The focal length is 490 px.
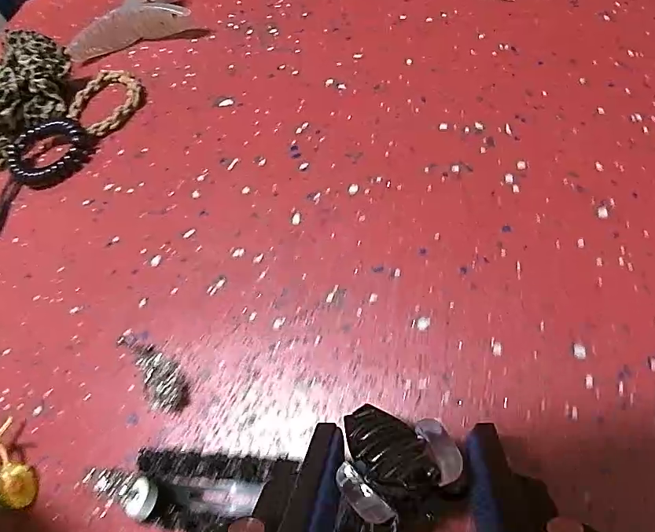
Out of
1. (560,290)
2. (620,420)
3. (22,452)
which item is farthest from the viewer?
(22,452)

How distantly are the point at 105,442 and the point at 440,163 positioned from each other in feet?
0.55

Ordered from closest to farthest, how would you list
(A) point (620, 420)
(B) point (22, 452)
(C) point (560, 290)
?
1. (A) point (620, 420)
2. (C) point (560, 290)
3. (B) point (22, 452)

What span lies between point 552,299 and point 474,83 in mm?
105

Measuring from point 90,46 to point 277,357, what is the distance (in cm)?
25.8

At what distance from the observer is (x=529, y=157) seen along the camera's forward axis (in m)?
0.17

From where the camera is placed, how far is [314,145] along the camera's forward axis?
0.649ft

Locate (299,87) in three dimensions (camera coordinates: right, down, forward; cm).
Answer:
(-1.5, -8.4, 21.7)

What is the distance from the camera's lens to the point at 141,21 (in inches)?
10.30

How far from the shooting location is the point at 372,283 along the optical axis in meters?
0.16

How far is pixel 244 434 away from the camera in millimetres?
151

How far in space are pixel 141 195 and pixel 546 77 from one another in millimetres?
189

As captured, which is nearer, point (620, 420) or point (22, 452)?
point (620, 420)

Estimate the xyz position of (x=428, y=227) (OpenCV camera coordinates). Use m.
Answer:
(0.035, -0.014, 0.168)

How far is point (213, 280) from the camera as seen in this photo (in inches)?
7.09

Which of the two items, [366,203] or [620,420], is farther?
[366,203]

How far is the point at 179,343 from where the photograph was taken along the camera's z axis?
0.564 ft

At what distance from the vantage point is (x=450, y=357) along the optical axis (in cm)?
14.6

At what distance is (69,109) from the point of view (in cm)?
25.8

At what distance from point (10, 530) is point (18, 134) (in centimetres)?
22.4

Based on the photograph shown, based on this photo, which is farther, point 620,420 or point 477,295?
point 477,295

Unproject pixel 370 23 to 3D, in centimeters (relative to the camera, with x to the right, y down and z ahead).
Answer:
(1.8, -12.6, 22.9)

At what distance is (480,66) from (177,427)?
0.19 metres
